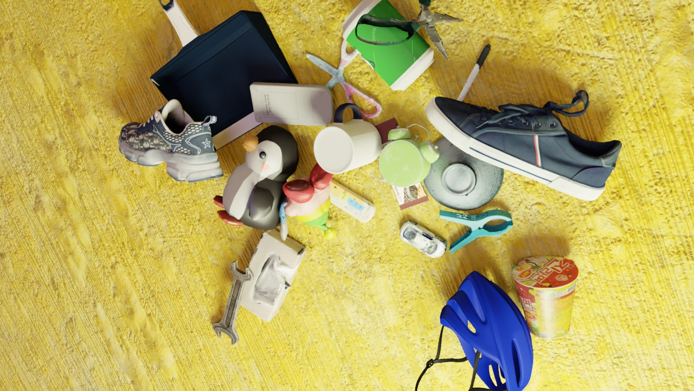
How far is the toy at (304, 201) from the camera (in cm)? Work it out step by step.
Edge pixels: (326, 171), (326, 238)
Real size ≈ 12.1 cm
Size in pixels = 238 - 171 = 67 px
Focal length ≈ 500 px
Distance = focal length · real size / size in pixels = 500 · 12.1 / 67 = 90.3 cm
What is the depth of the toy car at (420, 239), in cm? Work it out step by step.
Edge pixels: (401, 226), (444, 253)
Real size ≈ 9.1 cm
Size in pixels = √((444 - 401)² + (253 - 226)²) = 51 px
Distance = focal length · real size / size in pixels = 500 · 9.1 / 51 = 89.2 cm
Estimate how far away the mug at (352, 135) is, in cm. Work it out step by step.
Edge pixels: (346, 103), (346, 171)
Real size ≈ 11.6 cm
Size in pixels = 171 - 103 = 68 px
Distance = focal length · real size / size in pixels = 500 · 11.6 / 68 = 85.3 cm
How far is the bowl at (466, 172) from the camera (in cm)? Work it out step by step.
Edge pixels: (431, 164), (493, 197)
Real size ≈ 11.7 cm
Size in pixels = √((493 - 431)² + (197 - 164)²) = 70 px
Distance = focal length · real size / size in pixels = 500 · 11.7 / 70 = 83.6 cm
